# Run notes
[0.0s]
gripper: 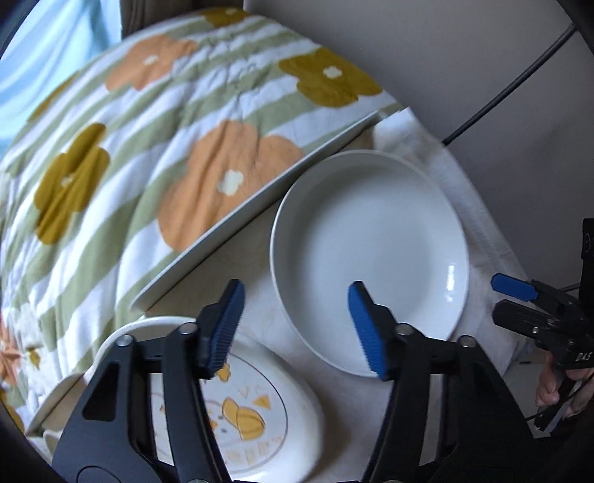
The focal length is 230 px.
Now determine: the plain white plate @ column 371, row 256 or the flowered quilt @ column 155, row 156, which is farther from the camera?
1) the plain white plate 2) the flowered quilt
2) the flowered quilt
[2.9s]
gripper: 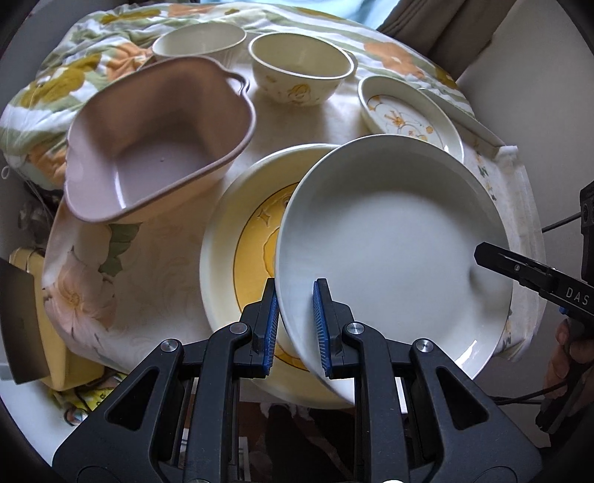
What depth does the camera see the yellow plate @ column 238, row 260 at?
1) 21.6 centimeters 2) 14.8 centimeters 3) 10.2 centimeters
2) 14.8 centimeters
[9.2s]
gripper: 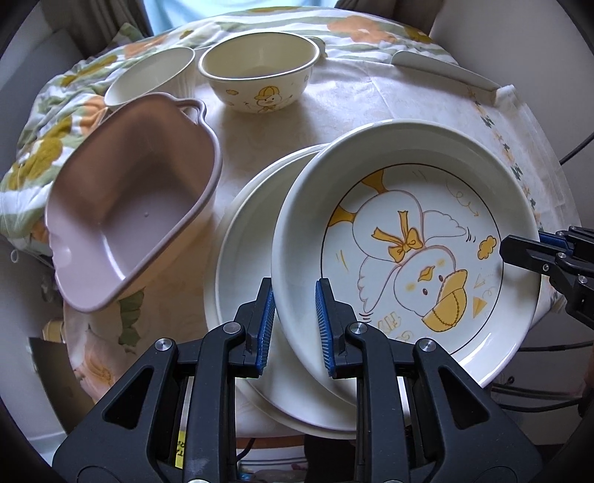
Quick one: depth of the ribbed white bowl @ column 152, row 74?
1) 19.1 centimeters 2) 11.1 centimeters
1) 19.1 centimeters
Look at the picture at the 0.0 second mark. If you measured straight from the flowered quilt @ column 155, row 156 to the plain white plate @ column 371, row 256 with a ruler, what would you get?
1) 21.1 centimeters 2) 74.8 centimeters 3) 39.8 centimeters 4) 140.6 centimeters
3) 39.8 centimeters
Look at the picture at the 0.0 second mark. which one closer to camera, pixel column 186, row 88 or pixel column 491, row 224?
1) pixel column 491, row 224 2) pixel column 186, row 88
1) pixel column 491, row 224
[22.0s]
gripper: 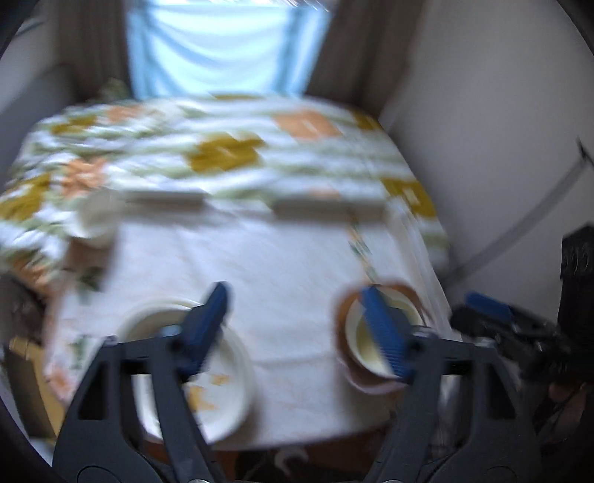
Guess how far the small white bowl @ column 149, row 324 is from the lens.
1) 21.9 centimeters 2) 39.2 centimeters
1) 21.9 centimeters
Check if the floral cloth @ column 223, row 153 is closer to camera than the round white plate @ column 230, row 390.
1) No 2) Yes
1) No
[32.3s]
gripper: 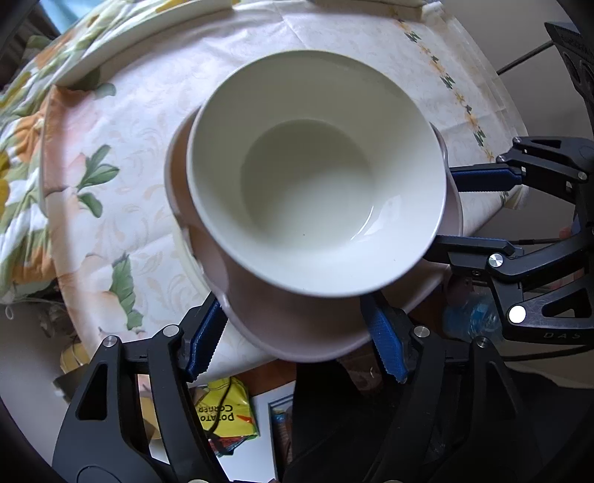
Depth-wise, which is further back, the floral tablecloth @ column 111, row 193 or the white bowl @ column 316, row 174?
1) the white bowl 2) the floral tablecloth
2) the floral tablecloth
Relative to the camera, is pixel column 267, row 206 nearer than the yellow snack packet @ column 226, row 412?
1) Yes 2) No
1) Yes
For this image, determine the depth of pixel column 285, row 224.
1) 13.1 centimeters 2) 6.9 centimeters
1) 13.1 centimeters
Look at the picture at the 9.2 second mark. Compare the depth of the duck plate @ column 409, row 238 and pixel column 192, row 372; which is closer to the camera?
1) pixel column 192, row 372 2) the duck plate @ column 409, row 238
1) pixel column 192, row 372
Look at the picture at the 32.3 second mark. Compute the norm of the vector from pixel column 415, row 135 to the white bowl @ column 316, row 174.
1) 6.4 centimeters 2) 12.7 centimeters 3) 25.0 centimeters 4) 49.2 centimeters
1) 6.4 centimeters
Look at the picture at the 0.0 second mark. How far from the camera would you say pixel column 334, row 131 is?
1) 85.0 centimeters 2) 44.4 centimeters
2) 44.4 centimeters
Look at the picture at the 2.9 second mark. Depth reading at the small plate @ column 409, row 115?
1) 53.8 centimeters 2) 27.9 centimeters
2) 27.9 centimeters
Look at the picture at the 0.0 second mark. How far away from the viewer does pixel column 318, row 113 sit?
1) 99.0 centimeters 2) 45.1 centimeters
2) 45.1 centimeters
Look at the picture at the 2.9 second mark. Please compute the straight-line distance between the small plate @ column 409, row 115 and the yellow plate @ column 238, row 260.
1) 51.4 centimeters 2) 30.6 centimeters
2) 30.6 centimeters
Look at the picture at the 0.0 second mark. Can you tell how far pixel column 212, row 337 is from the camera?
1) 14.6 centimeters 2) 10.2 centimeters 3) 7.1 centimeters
3) 7.1 centimeters
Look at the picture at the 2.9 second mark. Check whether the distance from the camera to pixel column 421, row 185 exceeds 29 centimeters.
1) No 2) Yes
1) No
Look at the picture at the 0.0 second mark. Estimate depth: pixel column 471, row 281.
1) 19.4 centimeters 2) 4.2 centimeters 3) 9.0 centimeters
1) 19.4 centimeters
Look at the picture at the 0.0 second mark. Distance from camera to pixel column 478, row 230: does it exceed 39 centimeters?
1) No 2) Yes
1) No
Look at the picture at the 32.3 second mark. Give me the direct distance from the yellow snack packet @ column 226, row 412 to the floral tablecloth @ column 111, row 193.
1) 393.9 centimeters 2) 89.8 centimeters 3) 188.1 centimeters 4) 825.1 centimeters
2) 89.8 centimeters
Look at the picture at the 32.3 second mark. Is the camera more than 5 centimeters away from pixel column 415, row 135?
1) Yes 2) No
1) Yes
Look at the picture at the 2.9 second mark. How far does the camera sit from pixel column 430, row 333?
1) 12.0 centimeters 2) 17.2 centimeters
1) 12.0 centimeters
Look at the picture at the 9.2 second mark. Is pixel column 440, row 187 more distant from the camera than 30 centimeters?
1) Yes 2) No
2) No
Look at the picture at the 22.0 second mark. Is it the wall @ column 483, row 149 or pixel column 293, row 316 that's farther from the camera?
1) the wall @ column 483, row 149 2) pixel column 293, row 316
1) the wall @ column 483, row 149
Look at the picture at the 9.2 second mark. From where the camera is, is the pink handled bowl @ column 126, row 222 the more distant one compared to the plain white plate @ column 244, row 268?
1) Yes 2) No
1) Yes
